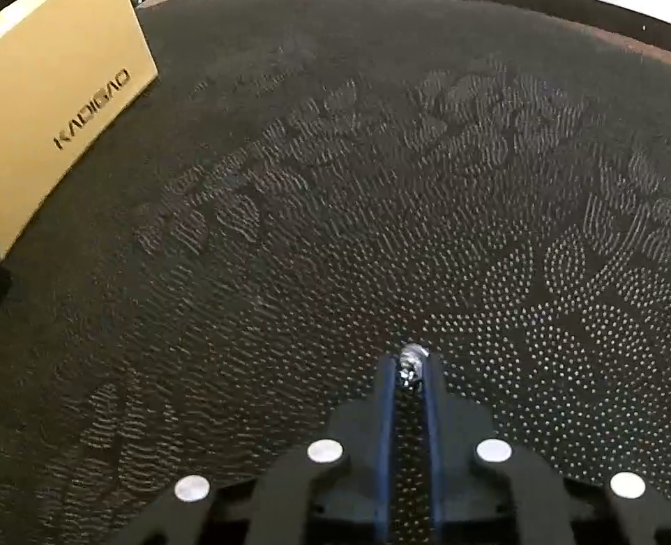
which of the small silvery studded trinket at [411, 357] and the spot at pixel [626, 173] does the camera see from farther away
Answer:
the spot at pixel [626, 173]
